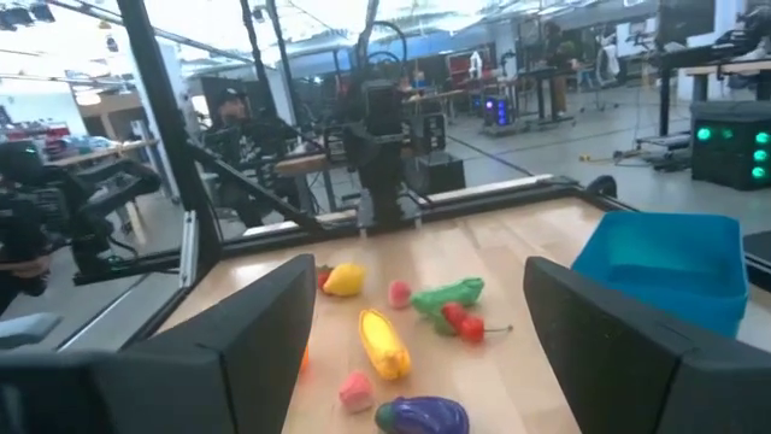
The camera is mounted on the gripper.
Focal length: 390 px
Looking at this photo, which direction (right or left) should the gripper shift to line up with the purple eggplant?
right
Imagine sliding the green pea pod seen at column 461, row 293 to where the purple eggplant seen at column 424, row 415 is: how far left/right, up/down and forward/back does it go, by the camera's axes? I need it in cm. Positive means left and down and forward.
(6.0, 5.8, -16.6)
